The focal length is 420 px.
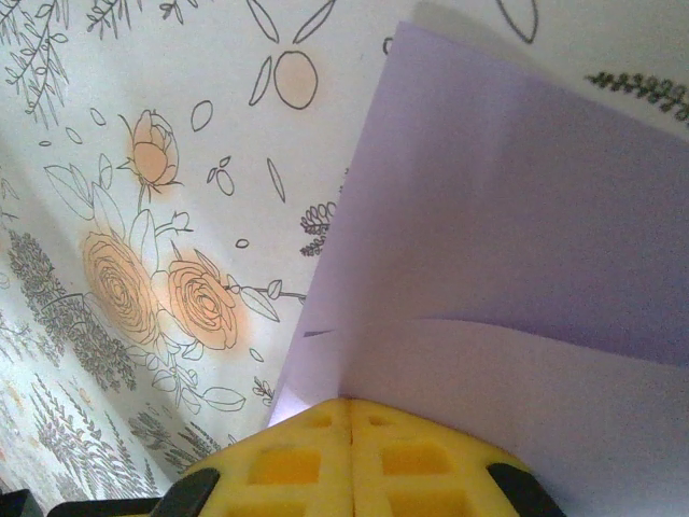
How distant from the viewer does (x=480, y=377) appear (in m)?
0.070

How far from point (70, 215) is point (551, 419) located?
145 mm

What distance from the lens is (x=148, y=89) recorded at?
0.091 metres

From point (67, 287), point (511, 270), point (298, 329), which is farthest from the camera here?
point (67, 287)

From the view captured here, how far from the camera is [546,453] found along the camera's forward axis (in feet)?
0.221

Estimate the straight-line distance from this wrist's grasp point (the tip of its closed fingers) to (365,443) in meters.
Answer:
0.024

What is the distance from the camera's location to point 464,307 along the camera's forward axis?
0.222 feet

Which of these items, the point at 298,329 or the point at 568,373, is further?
the point at 298,329

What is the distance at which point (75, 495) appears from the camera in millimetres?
279

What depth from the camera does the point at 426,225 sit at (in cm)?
6.6

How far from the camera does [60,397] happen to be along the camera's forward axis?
0.704ft

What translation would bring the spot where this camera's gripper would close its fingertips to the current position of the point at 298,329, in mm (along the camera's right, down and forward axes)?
(-12, -20, -1)

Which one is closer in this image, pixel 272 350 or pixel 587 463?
pixel 587 463

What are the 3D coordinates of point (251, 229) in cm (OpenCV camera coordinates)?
(-2.0, -0.6, 8.9)

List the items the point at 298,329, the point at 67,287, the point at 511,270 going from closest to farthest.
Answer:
1. the point at 511,270
2. the point at 298,329
3. the point at 67,287

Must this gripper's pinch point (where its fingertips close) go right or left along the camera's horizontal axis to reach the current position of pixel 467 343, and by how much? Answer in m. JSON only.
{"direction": "right", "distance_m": 0.019}

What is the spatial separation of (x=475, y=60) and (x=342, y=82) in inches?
0.82

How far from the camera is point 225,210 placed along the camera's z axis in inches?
3.60

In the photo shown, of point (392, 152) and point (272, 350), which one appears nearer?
point (392, 152)

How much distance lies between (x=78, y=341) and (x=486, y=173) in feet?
0.586

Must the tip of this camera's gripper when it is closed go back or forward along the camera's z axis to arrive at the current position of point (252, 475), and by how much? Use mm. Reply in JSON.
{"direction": "back", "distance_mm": 31}

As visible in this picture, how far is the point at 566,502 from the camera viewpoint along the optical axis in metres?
0.068

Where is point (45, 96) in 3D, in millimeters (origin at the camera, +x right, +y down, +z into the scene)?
(-84, -45, 116)

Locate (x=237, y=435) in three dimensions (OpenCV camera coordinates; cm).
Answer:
(-3.3, 5.3, 12.5)

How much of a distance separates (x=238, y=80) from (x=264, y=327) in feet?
0.176

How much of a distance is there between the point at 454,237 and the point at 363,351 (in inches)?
1.24

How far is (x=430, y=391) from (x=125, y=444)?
0.166m
